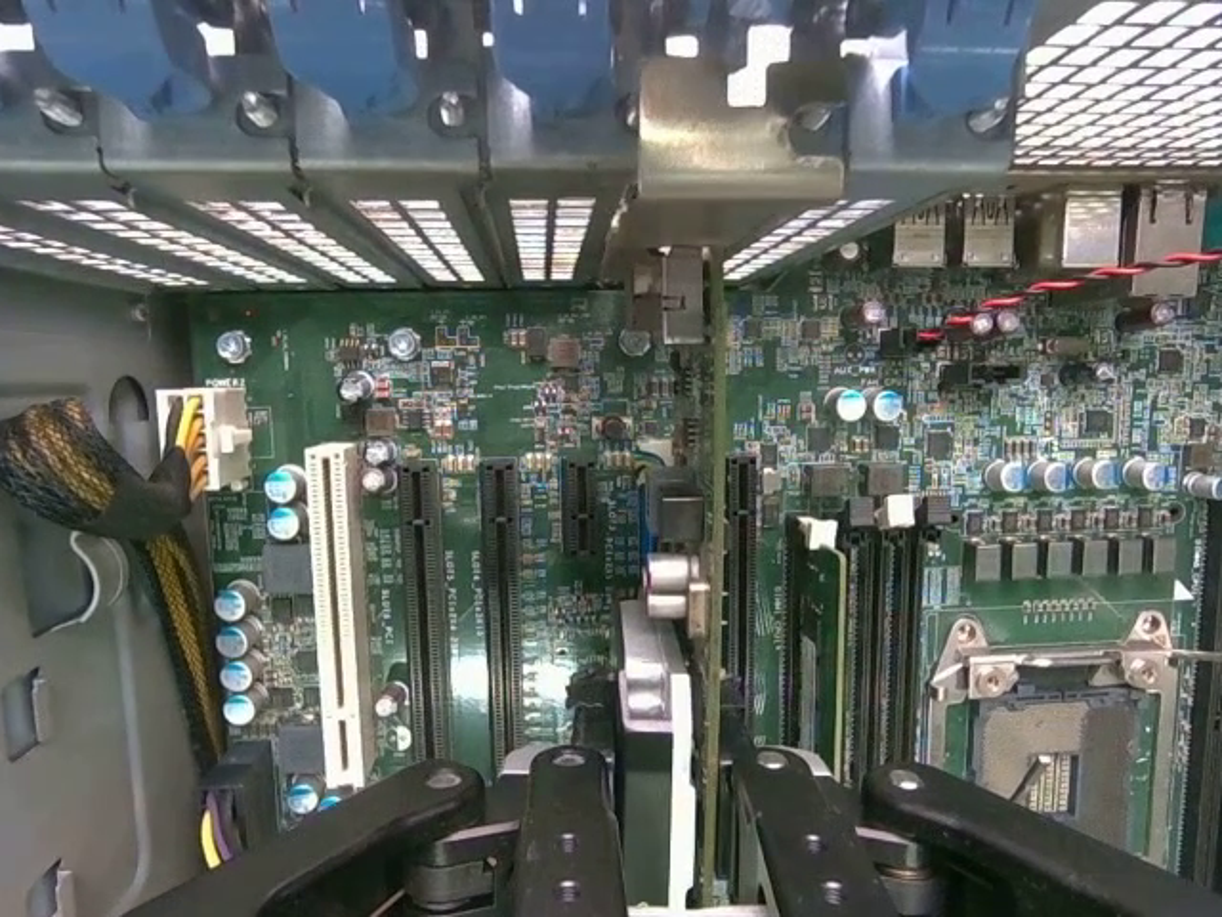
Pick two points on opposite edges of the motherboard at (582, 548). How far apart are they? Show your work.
True span ~ 27.4 cm
Endpoints: (211, 534), (1201, 572)
Span in the image = sqrt((1201 - 211)**2 + (572 - 534)**2) = 991 px
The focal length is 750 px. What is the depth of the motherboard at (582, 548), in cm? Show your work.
Depth = focal length * true span / span in the image = 750 * 27.4 / 991 = 20.7 cm
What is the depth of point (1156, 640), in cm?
21.4
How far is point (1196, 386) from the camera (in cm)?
20.8
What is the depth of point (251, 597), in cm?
19.0
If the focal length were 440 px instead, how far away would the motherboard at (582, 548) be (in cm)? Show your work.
Depth = focal length * true span / span in the image = 440 * 27.4 / 991 = 12.2 cm
